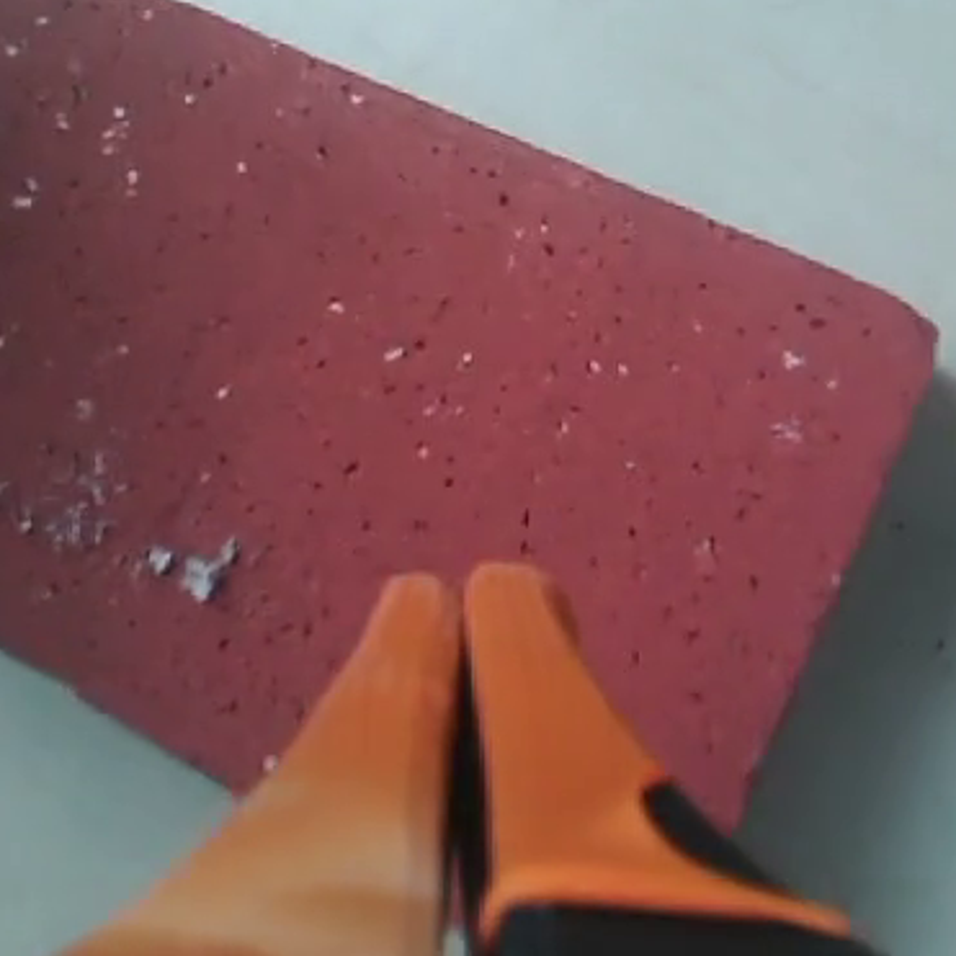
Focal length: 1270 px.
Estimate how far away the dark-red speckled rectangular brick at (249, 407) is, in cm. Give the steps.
True size ≈ 11.7 cm
Endpoints: (122, 718), (381, 89)
Size in the image = √((381 - 122)² + (718 - 89)²) = 680 px
Depth = focal length × true size / size in the image = 1270 × 11.7 / 680 = 21.9 cm
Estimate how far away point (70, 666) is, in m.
0.220
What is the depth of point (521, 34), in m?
0.274
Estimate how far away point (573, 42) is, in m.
0.271
